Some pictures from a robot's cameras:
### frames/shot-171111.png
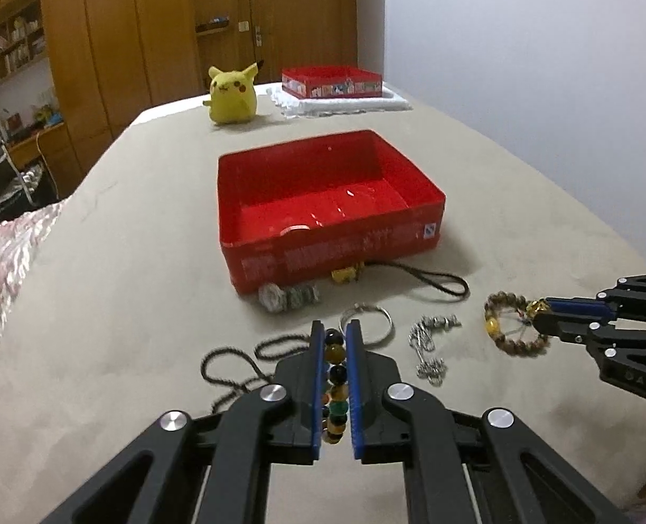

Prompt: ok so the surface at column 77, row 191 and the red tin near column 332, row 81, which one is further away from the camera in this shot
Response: red tin near column 332, row 81

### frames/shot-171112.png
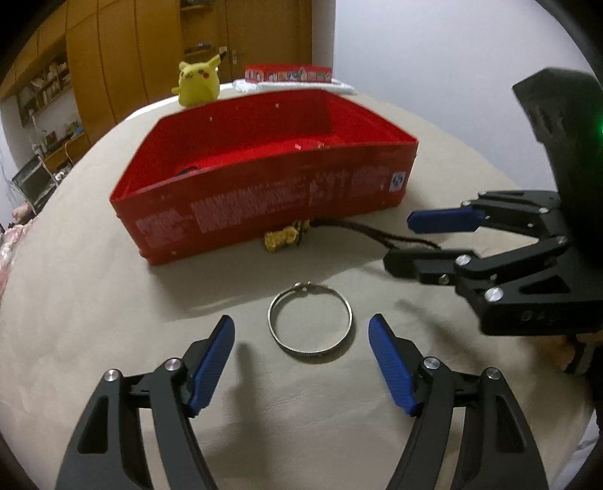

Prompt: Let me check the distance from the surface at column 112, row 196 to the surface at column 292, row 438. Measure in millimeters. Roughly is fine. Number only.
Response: 187

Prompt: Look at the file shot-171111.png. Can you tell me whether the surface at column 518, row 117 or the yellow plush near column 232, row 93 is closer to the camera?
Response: yellow plush near column 232, row 93

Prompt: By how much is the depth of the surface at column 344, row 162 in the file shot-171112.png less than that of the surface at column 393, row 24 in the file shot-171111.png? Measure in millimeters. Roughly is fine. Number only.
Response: 1596

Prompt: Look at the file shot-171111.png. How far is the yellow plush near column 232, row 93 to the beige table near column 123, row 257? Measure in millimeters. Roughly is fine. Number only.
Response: 503

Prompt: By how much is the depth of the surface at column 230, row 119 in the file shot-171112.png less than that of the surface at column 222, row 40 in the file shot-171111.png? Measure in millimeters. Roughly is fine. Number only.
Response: 1582

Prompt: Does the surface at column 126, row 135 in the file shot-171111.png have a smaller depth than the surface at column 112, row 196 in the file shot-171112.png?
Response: No

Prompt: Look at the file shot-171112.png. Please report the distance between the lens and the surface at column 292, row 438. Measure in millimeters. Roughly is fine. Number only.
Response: 90

